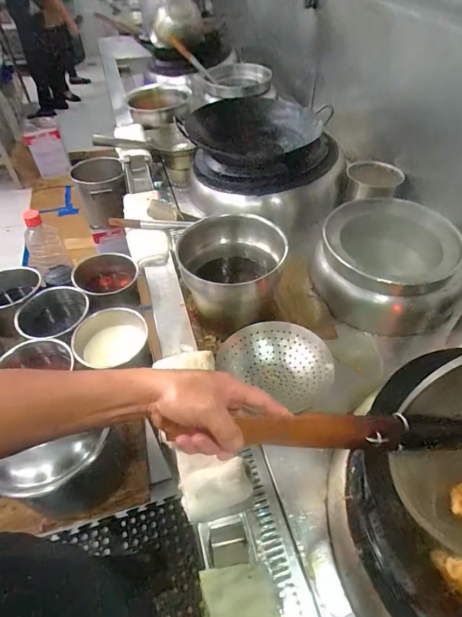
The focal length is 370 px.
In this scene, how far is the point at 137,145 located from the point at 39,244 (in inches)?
27.39

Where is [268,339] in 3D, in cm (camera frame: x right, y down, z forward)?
(8.4, 7.0, 82.5)

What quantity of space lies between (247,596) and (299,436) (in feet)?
0.885

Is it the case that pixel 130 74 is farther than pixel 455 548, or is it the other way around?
pixel 130 74

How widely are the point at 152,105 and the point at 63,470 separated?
1469 millimetres

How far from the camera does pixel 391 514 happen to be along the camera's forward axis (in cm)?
50.8

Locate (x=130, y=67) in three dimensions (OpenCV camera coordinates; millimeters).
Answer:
(-585, -1402, 2154)

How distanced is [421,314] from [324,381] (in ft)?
1.021

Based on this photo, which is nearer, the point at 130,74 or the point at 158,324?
the point at 158,324

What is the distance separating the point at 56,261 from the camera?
0.908 meters

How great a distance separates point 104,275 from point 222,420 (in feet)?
2.372

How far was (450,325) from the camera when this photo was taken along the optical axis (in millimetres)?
828

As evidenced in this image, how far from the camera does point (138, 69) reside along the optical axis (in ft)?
6.813

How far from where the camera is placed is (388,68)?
4.229ft

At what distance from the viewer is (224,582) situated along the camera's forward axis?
0.516m

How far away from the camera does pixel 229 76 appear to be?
1.616 m

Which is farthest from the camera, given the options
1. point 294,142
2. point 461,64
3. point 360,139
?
point 360,139

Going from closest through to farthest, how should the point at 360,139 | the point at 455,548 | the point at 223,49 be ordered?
the point at 455,548, the point at 360,139, the point at 223,49

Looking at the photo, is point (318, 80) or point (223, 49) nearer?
point (318, 80)

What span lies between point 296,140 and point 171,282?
72.5cm

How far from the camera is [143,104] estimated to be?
5.321 ft

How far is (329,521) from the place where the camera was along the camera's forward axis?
0.610 m

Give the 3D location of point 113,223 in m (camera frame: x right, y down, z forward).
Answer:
(-0.335, -0.241, 1.052)
